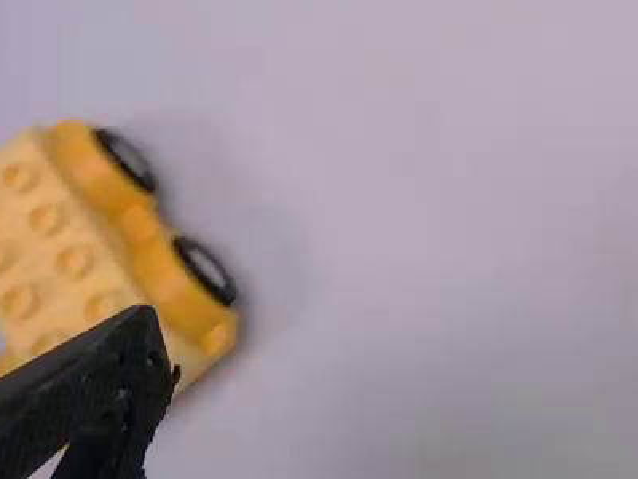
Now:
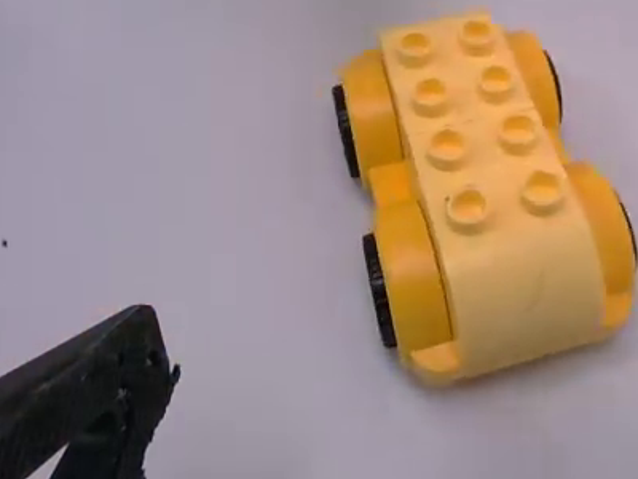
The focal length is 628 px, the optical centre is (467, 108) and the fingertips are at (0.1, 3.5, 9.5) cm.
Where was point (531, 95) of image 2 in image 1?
[85, 203]
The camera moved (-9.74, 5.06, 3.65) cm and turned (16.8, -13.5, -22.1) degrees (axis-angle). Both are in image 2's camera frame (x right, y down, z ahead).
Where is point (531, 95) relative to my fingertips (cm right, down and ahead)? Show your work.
Match in image 1: (85, 203)
Lens distortion: small
Without the rotation = (85, 203) rotated by (-16.8, 13.5, 22.1) degrees = (208, 258)
Parallax in x = 208 - 531 = -323 px
Pixels from centre = 208 - 467 = -259 px
Depth = (focal length * move right - pixels from centre * move ahead) / parallax = (628 * (-9.74) - (-259) * 3.65) / (-323) = (-6116.72 - (-945.35)) / (-323) = -5171.37 / (-323) = 16.0 cm
Right of the camera = (x - centre x) * depth / focal length = (531 - 467) * 16.0 / 628 = 1.6 cm
Down from the camera = (y - centre y) * depth / focal length = (95 - 108) * 16.0 / 628 = -0.3 cm
Offset = (right, down, depth) - fingertips = (1.6, -0.3, 16.0) - (0.1, 3.5, 9.5) = (1.5, -3.8, 6.5) cm
If I closed now, would that point be between the fingertips? no
